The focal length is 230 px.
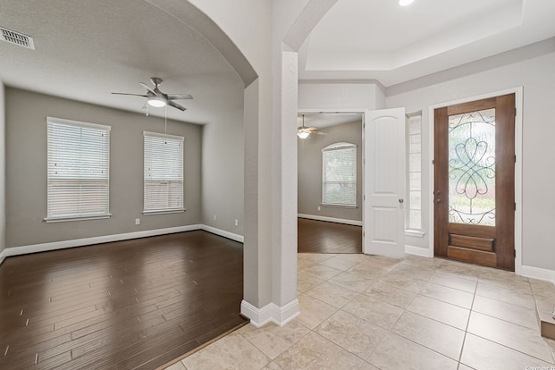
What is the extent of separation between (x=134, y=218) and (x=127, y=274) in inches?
96.6

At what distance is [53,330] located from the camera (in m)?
1.93

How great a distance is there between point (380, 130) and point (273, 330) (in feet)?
10.8

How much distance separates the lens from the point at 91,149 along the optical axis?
4.68 metres

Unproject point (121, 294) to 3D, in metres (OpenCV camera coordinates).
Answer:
(-1.76, 1.23, 2.56)

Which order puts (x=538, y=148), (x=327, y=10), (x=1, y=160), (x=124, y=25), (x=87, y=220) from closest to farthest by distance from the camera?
(x=327, y=10), (x=124, y=25), (x=538, y=148), (x=1, y=160), (x=87, y=220)

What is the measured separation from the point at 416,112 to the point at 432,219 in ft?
5.93

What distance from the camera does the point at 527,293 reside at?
2469 millimetres

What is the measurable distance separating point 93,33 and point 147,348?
312 cm

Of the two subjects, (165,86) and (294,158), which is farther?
(165,86)

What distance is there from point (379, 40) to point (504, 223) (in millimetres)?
3071

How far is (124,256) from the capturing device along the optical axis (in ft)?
12.9

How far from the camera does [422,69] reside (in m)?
3.55

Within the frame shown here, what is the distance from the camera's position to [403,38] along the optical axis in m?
3.25

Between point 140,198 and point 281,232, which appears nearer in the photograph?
point 281,232

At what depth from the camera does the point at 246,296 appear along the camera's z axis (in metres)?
2.06

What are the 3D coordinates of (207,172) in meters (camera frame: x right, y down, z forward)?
(-1.84, -0.34, 6.01)

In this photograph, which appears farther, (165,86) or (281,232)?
(165,86)

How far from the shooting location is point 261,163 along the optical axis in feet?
6.41

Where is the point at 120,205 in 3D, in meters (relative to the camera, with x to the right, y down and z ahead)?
(-3.47, 0.45, 5.02)

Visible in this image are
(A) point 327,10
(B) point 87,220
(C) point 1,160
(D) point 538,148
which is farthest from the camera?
(B) point 87,220

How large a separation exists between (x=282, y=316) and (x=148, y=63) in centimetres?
348

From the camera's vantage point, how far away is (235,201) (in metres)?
5.04
